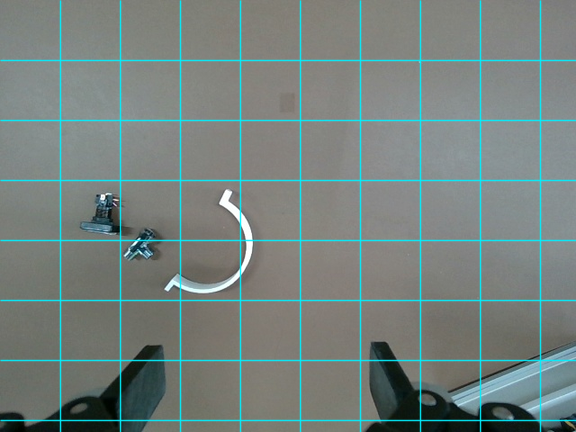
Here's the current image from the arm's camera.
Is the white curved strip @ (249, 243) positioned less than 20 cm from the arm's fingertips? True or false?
False.
